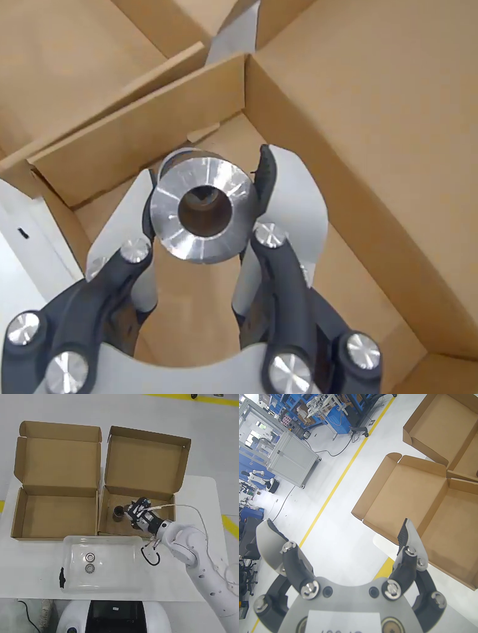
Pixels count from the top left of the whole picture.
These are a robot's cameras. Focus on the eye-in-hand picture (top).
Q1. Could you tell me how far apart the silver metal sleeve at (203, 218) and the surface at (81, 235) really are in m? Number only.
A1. 0.174

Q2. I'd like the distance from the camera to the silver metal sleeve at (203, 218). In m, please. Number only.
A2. 0.113

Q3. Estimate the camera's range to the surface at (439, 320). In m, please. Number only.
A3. 0.249

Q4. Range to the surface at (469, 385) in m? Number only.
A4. 0.229

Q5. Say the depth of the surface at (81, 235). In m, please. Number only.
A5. 0.237

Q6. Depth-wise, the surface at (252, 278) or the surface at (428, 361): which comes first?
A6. surface at (252, 278)

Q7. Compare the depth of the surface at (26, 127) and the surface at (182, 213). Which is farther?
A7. surface at (26, 127)

